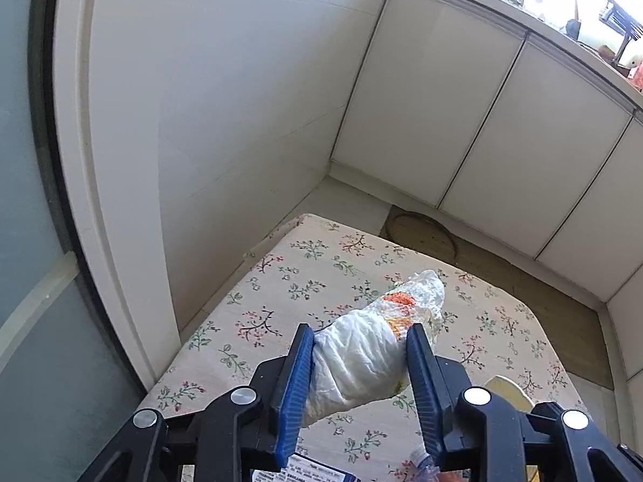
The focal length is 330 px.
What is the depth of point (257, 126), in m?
0.541
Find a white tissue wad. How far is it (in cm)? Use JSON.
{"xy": [357, 356], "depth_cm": 11.3}
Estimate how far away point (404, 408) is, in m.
0.359
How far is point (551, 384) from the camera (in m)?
0.456
